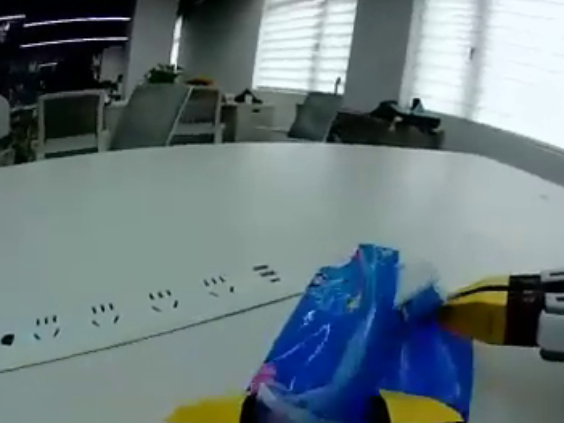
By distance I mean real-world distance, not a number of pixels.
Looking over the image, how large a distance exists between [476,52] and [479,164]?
128.0 centimetres

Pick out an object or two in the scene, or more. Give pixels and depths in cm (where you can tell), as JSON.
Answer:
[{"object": "white table", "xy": [55, 248], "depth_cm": 26.9}, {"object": "windows", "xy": [537, 39]}, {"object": "blue tissue pack", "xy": [352, 344], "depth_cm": 12.4}]

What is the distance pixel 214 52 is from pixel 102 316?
5908 mm

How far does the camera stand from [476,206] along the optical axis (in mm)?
553

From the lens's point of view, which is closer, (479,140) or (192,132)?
(479,140)

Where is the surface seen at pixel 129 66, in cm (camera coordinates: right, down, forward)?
(-256.1, -239.3, 486.7)

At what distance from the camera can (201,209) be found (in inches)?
15.50

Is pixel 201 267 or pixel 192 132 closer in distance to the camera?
pixel 201 267

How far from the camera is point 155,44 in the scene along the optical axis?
4.993 m

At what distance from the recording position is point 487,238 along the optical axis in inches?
15.63

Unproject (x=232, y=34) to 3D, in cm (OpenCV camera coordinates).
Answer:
(-85.4, -280.8, 487.4)

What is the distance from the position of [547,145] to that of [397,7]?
1.708m

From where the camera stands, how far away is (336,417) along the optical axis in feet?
0.298

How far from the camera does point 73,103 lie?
6.167 feet

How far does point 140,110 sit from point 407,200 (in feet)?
2.689

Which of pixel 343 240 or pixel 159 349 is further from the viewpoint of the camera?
pixel 343 240

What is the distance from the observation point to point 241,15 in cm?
464.2

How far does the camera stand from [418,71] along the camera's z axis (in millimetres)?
2333
